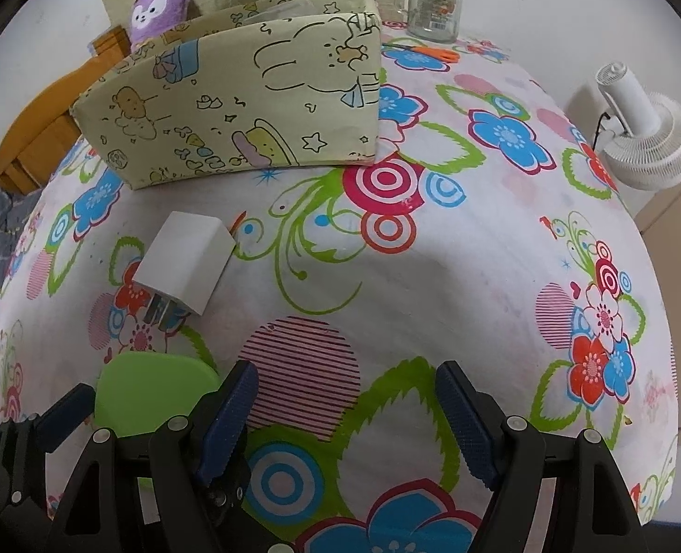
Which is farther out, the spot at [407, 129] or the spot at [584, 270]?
the spot at [407, 129]
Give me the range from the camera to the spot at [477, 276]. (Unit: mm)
136 mm
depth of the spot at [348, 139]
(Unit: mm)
148 mm
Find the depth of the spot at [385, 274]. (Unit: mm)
139 mm
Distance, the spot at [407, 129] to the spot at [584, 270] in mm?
159 mm
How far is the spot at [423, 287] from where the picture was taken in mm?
135 mm
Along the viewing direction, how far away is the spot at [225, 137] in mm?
143 mm
